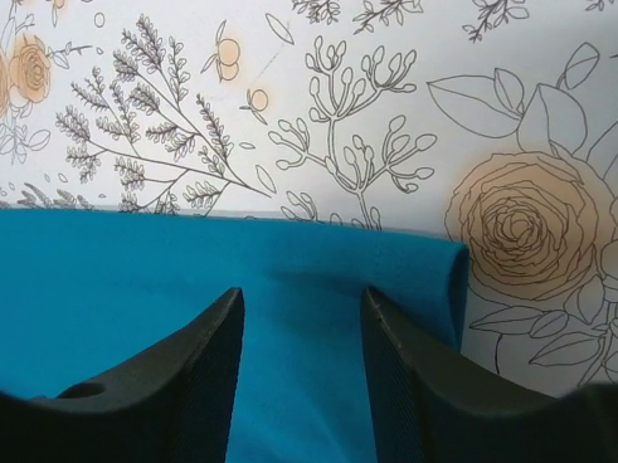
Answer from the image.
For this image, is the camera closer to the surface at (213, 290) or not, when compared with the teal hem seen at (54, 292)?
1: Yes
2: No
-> 1
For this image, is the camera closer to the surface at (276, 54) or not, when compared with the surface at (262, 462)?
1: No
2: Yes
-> 2
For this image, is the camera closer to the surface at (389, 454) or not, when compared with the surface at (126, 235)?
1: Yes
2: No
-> 1
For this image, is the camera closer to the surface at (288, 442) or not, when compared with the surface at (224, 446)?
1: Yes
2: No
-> 2
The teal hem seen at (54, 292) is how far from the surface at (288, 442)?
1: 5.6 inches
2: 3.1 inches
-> 1
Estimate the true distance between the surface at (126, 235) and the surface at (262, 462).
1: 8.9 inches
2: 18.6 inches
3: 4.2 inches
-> 3
